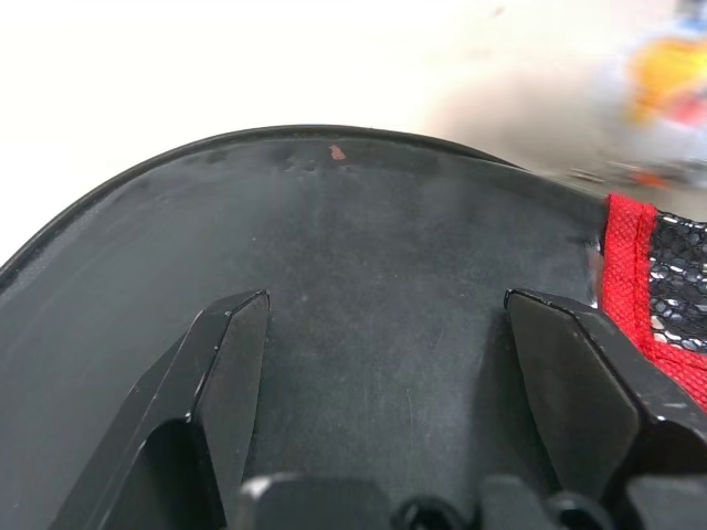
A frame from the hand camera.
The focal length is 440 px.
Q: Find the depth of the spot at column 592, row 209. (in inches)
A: 4.8 inches.
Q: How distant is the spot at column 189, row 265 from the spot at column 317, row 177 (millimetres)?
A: Roughly 47 millimetres in a straight line.
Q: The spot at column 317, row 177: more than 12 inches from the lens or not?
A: no
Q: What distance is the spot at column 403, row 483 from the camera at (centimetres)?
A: Its depth is about 8.7 centimetres.
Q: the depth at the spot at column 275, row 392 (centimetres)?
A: Depth: 9.8 centimetres.
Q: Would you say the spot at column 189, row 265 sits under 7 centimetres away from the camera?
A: no
